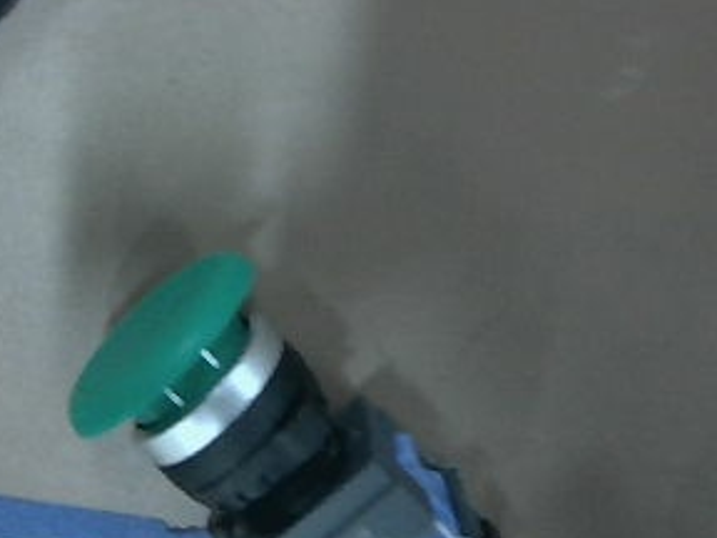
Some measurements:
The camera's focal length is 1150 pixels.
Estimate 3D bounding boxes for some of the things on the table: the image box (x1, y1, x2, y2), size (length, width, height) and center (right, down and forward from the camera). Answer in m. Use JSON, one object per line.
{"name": "green push button switch", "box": [70, 254, 256, 438], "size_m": [0.035, 0.016, 0.037], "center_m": [-0.030, 0.011, 0.193]}

